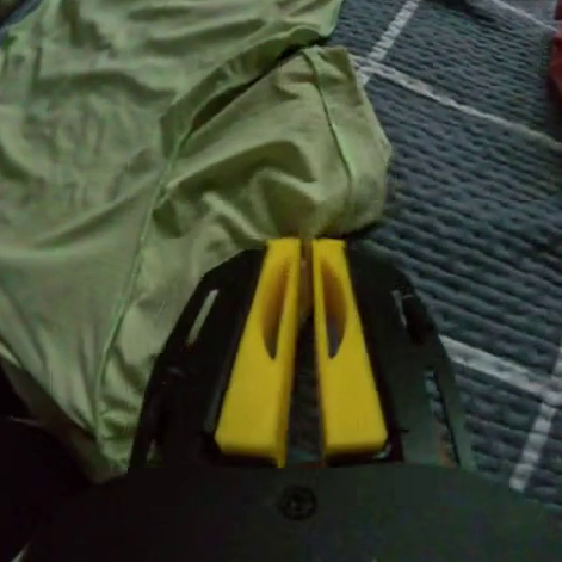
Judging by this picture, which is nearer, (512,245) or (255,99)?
(512,245)

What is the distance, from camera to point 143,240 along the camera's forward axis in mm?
247

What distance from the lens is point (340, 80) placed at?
0.780 ft

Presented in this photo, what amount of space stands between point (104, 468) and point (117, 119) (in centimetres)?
31.8

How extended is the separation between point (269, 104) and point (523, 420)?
0.976ft

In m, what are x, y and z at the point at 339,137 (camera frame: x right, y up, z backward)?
(0.041, 0.103, -0.226)

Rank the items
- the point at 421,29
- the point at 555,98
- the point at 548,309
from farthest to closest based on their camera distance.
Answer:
the point at 421,29
the point at 555,98
the point at 548,309

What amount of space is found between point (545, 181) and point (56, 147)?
472mm

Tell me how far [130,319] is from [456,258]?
233 mm

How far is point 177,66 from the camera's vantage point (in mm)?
303

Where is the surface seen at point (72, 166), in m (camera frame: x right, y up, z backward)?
(-0.212, 0.108, -0.291)

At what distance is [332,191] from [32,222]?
0.28 metres

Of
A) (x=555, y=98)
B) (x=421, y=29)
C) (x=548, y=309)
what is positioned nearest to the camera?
(x=548, y=309)

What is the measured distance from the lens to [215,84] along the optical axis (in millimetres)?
270

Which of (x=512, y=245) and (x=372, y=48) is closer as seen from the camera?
(x=512, y=245)

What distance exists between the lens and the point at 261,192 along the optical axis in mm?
232

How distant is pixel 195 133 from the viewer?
0.26m

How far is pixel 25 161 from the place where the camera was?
0.31m

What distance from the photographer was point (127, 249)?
248 mm

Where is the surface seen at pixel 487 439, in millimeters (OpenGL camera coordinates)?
(126, -104, -174)

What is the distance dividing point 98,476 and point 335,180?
309mm

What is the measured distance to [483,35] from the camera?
9.84 inches

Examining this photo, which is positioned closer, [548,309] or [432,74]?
[548,309]
